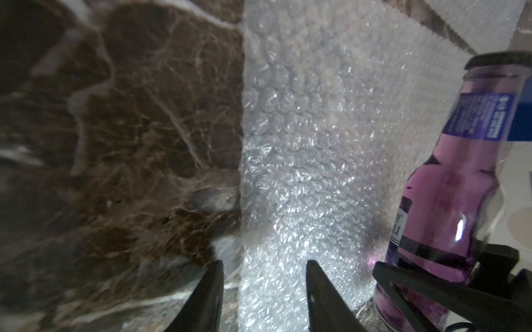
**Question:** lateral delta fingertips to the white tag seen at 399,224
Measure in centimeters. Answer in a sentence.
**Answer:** Relative to the jaws, the side-to-side position of the white tag seen at 399,224 is 11.5 centimeters to the right.

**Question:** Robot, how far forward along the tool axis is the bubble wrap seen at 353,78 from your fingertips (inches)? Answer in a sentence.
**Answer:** The axial distance from the jaws to the bubble wrap seen at 353,78 is 2.6 inches.

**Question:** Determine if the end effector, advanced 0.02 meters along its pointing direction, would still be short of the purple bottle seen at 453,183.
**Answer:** yes

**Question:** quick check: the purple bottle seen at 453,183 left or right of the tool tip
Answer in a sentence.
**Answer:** The purple bottle seen at 453,183 lies to the gripper's right.

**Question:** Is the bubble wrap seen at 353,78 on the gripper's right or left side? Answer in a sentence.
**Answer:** With respect to the fingers, the bubble wrap seen at 353,78 is located on the right.

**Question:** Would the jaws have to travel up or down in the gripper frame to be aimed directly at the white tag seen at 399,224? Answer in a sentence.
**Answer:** For pointing at the white tag seen at 399,224, the required vertical shift in the gripper's own frame is down.

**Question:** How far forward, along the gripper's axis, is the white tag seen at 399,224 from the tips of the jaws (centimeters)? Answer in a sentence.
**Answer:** The fingertips would come level with the white tag seen at 399,224 after a forward move of 5.7 centimeters.

